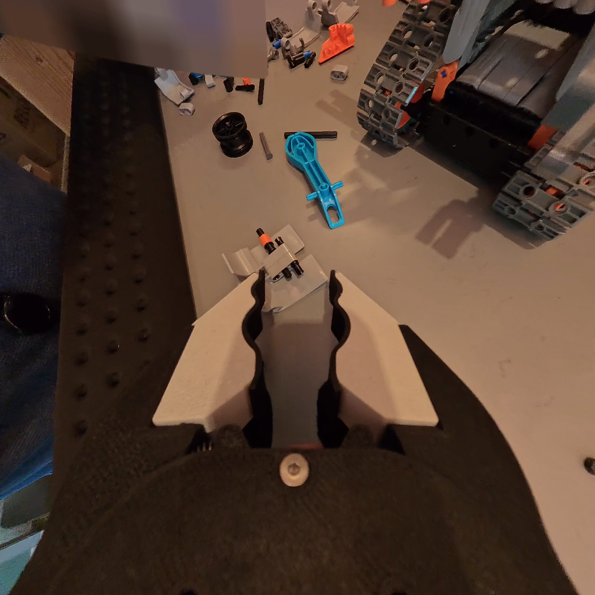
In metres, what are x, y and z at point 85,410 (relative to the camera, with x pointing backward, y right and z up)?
(-0.154, -0.131, -0.070)

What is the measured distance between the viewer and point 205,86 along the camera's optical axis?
0.274 meters

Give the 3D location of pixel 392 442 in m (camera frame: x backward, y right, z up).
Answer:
(-0.063, 0.024, -0.036)

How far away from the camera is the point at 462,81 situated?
151 mm

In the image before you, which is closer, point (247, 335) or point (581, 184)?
point (247, 335)

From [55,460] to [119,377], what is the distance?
0.057 metres

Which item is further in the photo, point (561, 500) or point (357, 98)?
point (357, 98)

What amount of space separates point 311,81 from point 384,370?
11.30 inches

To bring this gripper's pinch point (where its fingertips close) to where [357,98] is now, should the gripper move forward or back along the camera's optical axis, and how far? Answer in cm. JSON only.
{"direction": "forward", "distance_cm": 7.1}

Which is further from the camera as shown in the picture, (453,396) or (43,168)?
(43,168)

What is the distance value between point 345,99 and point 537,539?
0.943 feet

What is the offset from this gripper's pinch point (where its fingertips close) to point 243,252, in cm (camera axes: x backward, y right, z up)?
(-3.0, -4.0, 1.8)

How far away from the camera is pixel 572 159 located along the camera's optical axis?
82mm

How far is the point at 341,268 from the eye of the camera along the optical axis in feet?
0.573

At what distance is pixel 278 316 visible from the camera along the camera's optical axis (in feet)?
0.564

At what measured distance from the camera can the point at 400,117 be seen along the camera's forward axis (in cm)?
16.4

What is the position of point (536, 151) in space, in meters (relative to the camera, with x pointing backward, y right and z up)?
(-0.138, 0.132, 0.081)

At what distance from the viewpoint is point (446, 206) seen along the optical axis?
174mm

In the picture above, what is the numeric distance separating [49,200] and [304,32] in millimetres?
304

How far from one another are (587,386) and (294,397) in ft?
0.498

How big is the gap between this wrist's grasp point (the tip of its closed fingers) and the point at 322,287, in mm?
27

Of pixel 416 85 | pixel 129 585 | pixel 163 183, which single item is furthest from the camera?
pixel 163 183

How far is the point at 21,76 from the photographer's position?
1.774ft

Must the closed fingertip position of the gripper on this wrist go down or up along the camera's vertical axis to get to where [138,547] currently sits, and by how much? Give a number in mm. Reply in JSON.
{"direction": "down", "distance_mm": 55}

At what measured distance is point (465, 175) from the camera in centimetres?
17.9

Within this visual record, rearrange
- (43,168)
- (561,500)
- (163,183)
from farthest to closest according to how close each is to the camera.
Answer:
(43,168), (163,183), (561,500)

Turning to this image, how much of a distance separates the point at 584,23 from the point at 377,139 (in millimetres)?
113
